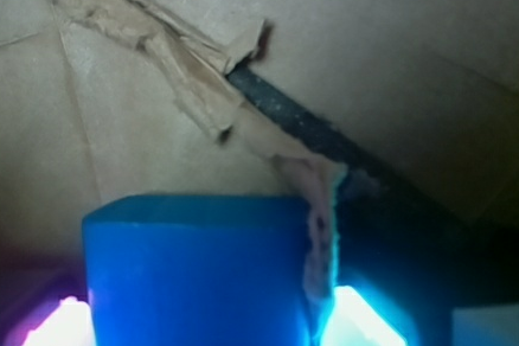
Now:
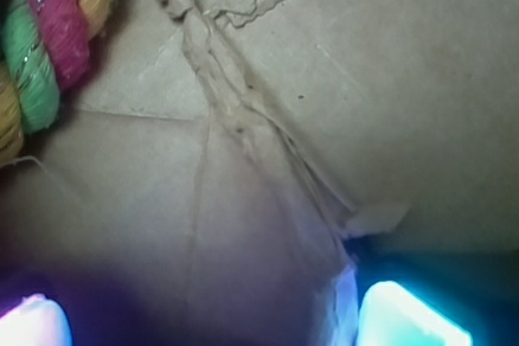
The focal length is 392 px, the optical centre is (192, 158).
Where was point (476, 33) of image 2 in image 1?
out of view
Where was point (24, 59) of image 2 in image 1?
out of view
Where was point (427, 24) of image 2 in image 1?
out of view
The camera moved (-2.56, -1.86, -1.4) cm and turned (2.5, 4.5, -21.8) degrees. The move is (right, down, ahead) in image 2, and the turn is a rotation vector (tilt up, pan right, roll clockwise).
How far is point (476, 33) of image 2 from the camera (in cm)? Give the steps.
Same point in image 1: out of view, so can't triangulate
Estimated depth ≈ 7.6 cm
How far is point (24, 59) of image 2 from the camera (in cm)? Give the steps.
Same point in image 1: out of view, so can't triangulate
Estimated depth ≈ 7.7 cm
